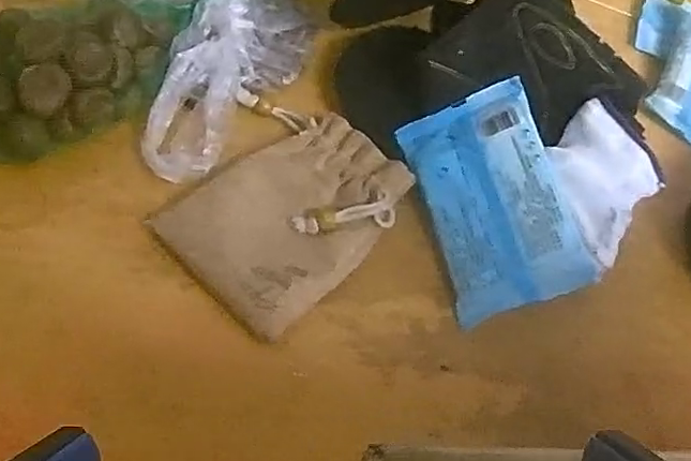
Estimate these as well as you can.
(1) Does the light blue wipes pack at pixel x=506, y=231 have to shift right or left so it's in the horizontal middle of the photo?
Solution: left
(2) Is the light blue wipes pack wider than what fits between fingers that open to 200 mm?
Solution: no
